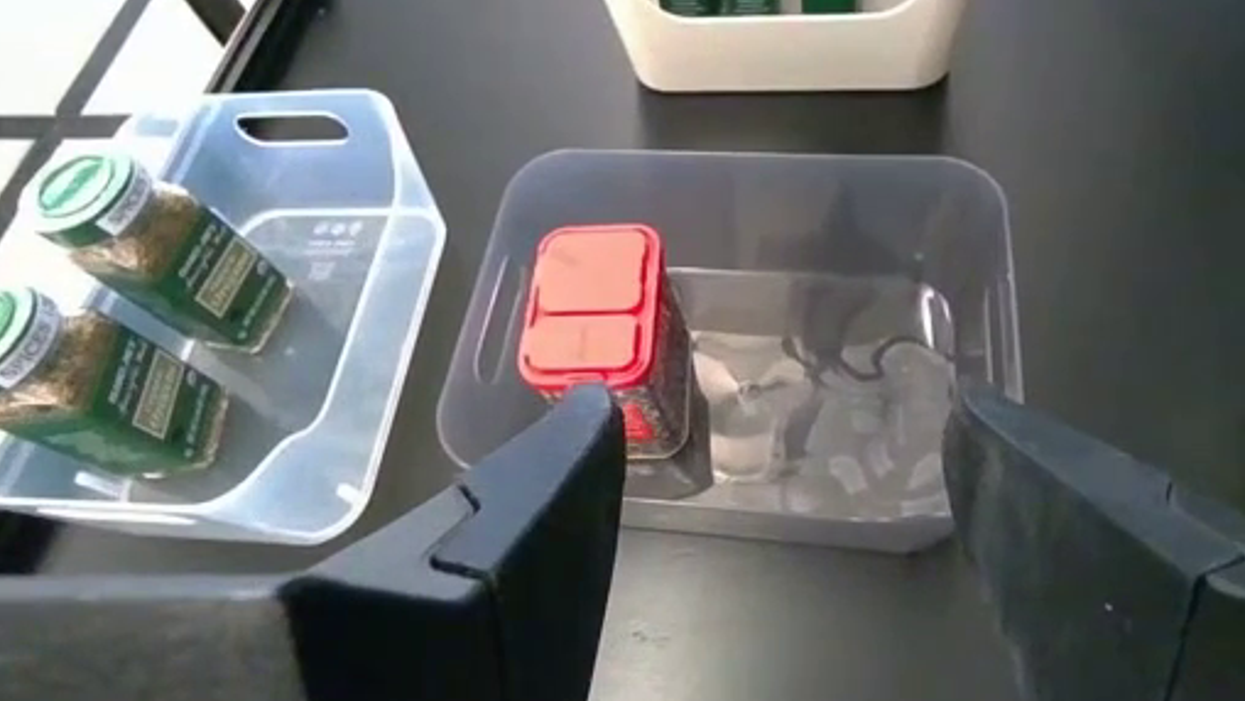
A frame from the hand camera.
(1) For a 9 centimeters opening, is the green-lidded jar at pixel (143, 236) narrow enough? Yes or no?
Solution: yes
